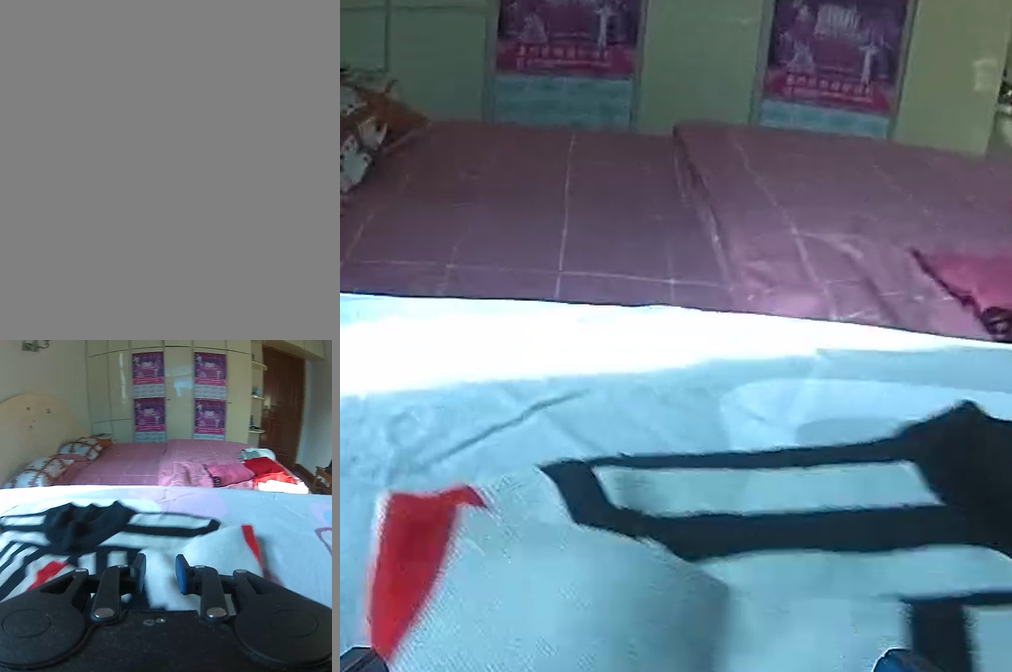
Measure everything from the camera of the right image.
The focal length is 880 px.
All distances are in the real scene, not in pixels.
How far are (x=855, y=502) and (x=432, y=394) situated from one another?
150mm

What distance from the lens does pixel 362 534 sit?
232mm

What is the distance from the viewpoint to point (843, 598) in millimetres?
227

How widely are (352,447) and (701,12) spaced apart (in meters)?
2.281

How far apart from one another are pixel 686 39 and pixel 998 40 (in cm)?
94.6

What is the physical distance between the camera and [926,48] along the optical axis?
2450mm

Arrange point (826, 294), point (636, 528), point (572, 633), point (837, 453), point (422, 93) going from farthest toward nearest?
point (422, 93), point (826, 294), point (837, 453), point (636, 528), point (572, 633)

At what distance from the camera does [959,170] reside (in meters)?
1.845

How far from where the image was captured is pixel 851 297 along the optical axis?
108.0 cm

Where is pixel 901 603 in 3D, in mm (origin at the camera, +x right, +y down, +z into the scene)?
(62, 72, 229)

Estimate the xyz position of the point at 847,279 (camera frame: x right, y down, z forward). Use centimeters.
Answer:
(21.7, -7.4, 111.5)

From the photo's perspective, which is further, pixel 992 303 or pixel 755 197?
pixel 755 197

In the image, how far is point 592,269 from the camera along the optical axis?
120.2 centimetres

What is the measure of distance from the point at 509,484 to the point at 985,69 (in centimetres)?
260.2

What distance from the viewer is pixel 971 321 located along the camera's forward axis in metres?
1.081

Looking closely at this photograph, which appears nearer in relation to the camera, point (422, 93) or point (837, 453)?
point (837, 453)

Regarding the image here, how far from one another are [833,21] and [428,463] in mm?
2384

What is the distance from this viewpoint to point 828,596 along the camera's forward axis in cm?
22.9

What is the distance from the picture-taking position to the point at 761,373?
1.143ft

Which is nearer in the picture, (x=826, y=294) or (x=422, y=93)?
(x=826, y=294)

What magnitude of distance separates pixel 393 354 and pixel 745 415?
0.136m

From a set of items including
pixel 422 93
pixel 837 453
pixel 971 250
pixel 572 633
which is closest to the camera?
pixel 572 633

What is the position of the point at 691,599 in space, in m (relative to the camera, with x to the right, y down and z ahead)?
(0.004, 0.063, 0.207)
